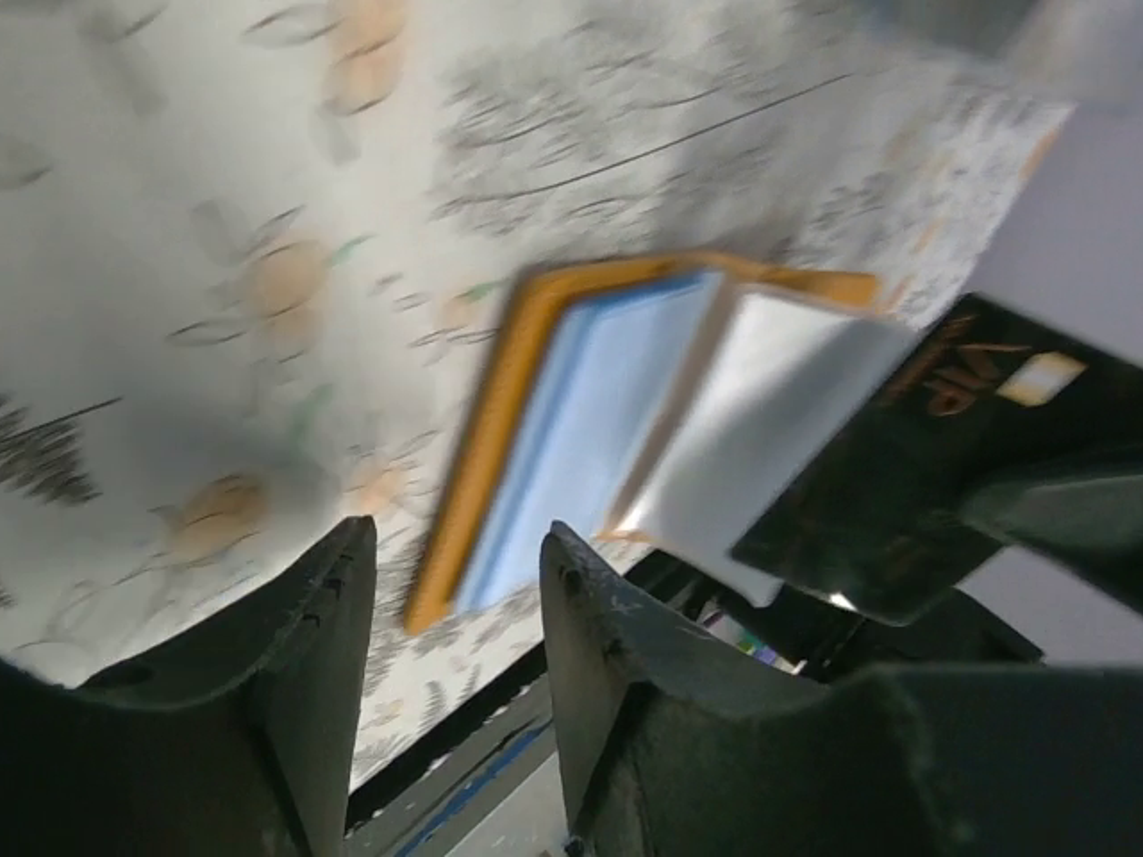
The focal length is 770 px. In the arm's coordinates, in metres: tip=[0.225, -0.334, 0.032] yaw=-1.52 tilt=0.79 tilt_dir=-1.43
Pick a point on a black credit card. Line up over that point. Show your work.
Black credit card: pixel (1004, 393)
Where the gripper would land: (384, 476)
Error right in the picture ~ 0.100 m
Error up in the picture ~ 0.013 m
Picture right, in the arm's axes = (cos(yaw), sin(yaw)) = (cos(-1.52), sin(-1.52)) = (0.051, -0.999)
Picture up, in the arm's axes = (-sin(yaw), cos(yaw)) = (0.999, 0.051)
Move = error right * picture right + error up * picture up = 0.100 * (0.051, -0.999) + 0.013 * (0.999, 0.051) = (0.018, -0.099) m
Goal = tip + move = (0.225, -0.334) + (0.018, -0.099) = (0.243, -0.433) m
Length of the move = sqrt(0.018**2 + (-0.099)**2) = 0.101 m
Lined up to begin with (within 0.02 m)? 0.101 >= 0.02, so no
